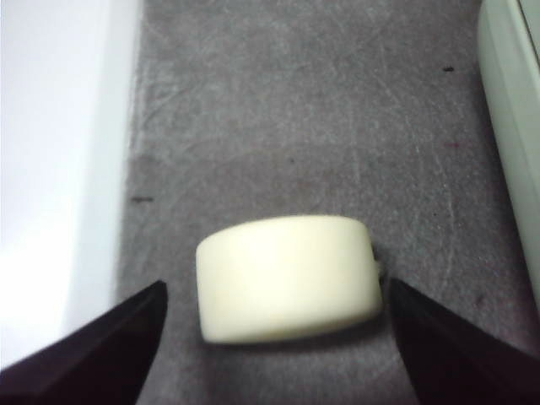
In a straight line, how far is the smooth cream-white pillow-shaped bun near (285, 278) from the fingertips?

18 millimeters from the fingertips.

